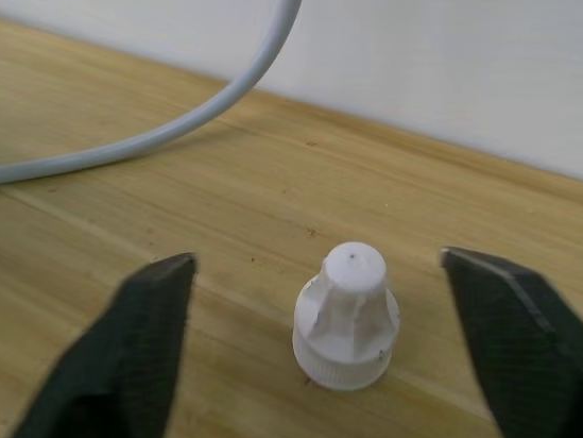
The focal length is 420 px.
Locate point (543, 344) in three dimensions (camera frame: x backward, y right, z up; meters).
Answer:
(-0.065, 0.040, -0.020)

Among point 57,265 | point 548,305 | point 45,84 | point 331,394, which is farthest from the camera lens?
point 45,84

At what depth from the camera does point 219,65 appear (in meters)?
0.213

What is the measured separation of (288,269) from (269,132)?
7.4 cm

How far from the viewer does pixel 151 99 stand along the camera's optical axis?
19.9 centimetres

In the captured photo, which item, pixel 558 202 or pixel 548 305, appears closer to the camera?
pixel 548 305

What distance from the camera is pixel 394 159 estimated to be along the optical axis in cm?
17.5

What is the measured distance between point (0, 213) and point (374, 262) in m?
0.137

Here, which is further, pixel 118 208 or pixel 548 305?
pixel 118 208

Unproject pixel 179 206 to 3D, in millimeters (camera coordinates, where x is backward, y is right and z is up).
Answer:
(-152, -41, 4)

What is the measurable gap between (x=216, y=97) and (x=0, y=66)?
14.5 centimetres

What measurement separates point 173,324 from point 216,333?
36mm

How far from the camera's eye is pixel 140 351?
6.6cm

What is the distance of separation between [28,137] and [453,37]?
7.11 inches

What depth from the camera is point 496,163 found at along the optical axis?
0.578ft

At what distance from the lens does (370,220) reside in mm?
151

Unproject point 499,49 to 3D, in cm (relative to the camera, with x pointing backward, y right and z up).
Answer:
(-15.3, 7.7, 6.3)

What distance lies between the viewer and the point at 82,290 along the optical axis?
12.7cm

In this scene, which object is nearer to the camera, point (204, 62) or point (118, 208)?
point (118, 208)

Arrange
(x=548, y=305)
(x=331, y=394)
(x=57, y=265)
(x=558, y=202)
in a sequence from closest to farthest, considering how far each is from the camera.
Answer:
(x=548, y=305) < (x=331, y=394) < (x=57, y=265) < (x=558, y=202)

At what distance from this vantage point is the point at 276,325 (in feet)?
0.393

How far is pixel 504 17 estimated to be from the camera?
0.476 feet

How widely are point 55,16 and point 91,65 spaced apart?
0.171 ft
